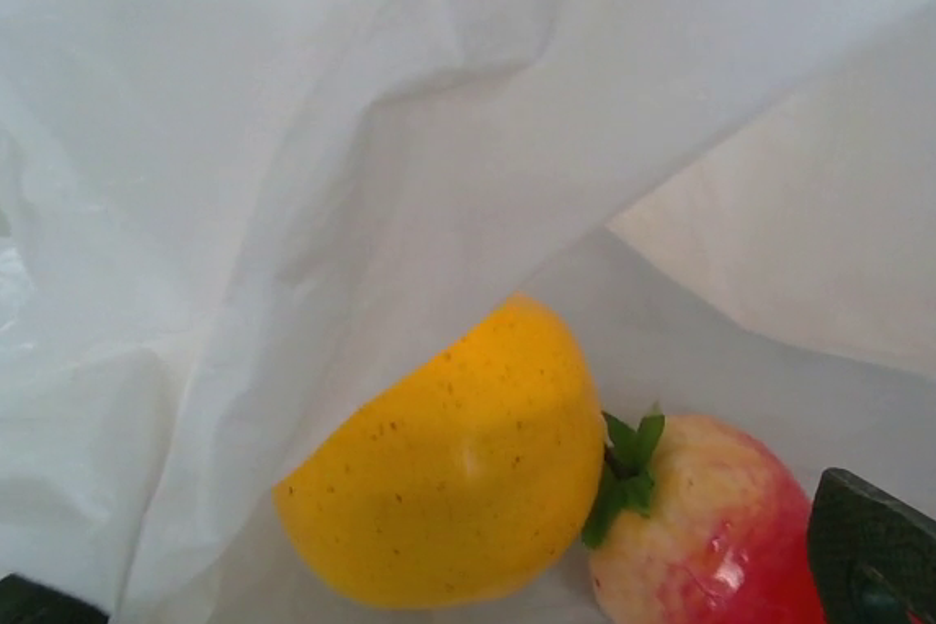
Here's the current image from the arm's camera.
Input: A mislabeled point sits on the red-and-cream fruit at (x=709, y=554) although it was supposed to mark the yellow fruit at (x=451, y=464). Is the mistake an offset to the right or left?
Output: Right.
Input: If arms enter from the left and right edges of the photo and the nearer arm always does the grasp, should the left arm take the red-and-cream fruit at (x=709, y=554)?
Output: No.
